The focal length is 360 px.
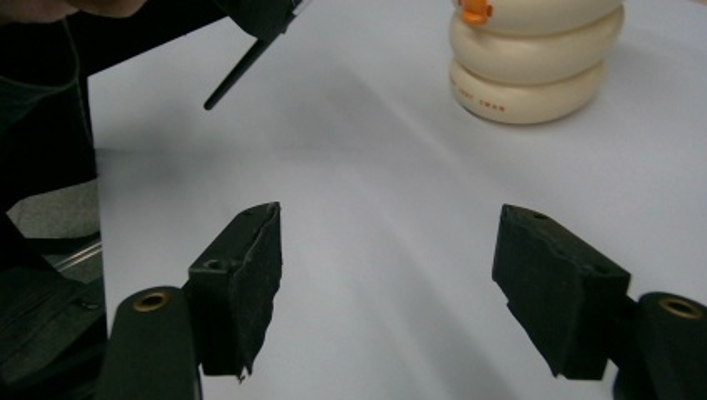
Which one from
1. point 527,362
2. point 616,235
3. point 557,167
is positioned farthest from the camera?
point 557,167

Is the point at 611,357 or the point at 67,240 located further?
the point at 67,240

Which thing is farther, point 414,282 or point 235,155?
point 235,155

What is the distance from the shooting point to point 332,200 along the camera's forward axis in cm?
24.8

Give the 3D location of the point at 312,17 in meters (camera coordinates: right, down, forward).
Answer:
(-0.046, -0.215, 0.421)

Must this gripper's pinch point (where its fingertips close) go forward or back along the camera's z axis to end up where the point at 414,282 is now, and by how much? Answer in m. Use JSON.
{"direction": "forward", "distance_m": 0.087}

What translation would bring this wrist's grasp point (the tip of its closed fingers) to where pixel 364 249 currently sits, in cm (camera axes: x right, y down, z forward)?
(-0.2, 2.1, 10.7)

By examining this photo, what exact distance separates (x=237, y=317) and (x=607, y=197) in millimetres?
216

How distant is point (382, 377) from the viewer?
17.4 cm

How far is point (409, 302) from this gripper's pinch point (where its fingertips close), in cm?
9.6

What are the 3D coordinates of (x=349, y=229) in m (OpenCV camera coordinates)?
(-0.002, 0.018, 0.231)

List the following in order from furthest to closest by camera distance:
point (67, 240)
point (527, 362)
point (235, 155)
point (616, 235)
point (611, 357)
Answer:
point (67, 240)
point (235, 155)
point (616, 235)
point (527, 362)
point (611, 357)

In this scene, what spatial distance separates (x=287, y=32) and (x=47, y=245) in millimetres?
1140

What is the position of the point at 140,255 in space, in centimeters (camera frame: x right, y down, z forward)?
(-15.0, 3.9, 25.6)

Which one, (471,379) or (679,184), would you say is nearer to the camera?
(471,379)

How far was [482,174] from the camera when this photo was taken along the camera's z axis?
0.233m

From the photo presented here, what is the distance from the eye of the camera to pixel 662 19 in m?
0.288

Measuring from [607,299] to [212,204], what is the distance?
0.255 meters

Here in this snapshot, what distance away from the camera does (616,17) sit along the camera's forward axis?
0.658ft

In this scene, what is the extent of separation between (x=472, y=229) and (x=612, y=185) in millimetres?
84

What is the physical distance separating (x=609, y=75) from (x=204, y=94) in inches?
14.01

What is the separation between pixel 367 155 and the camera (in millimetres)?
266

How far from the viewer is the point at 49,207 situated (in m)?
1.278

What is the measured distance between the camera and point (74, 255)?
1130 mm

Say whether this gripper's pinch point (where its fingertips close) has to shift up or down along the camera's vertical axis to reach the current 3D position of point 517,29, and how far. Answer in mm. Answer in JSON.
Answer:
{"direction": "up", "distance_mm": 102}

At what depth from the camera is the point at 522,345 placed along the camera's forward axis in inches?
6.64

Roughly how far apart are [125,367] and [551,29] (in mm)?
228
